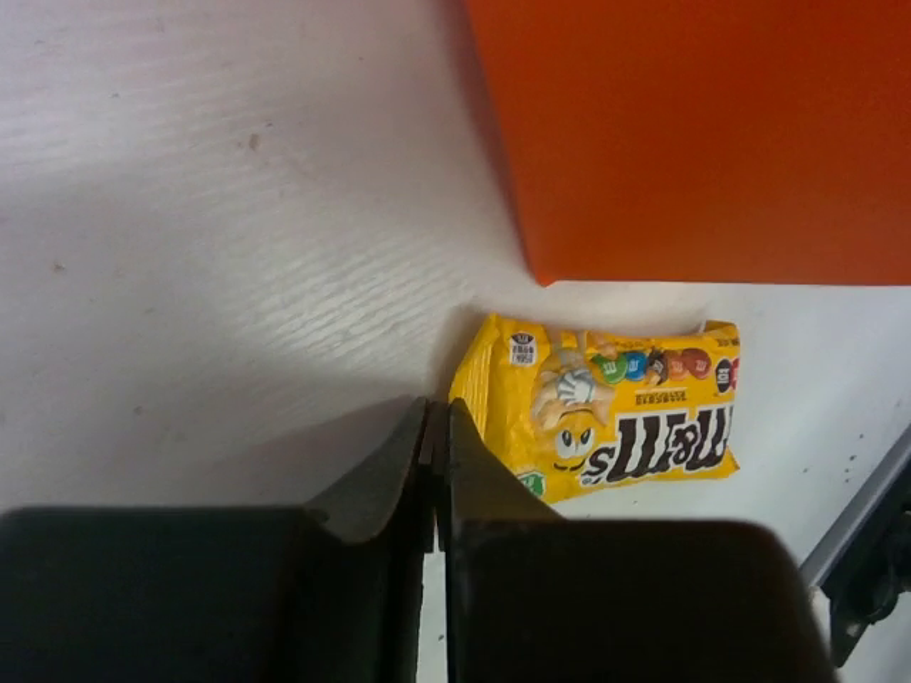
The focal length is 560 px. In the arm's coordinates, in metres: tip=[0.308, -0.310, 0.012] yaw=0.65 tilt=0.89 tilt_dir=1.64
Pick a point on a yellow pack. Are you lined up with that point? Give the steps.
Yellow pack: at (584, 411)
Where the gripper would land if it went straight down: (421, 431)
Offset right in the image ≈ 0.042 m
Offset up in the image ≈ 0.003 m
Image right, in the arm's axes = (cos(yaw), sin(yaw)) = (cos(0.65), sin(0.65)) = (0.796, 0.605)
Image up, in the arm's axes = (-sin(yaw), cos(yaw)) = (-0.605, 0.796)
Move = offset right × image right + offset up × image up = 0.042 × (0.796, 0.605) + 0.003 × (-0.605, 0.796) = (0.032, 0.028) m
Target = tip + move = (0.308, -0.310) + (0.032, 0.028) = (0.340, -0.282) m
Distance to move = √(0.032² + 0.028²) = 0.043 m
Lined up (within 0.02 m)? 0.043 ≥ 0.02, so no
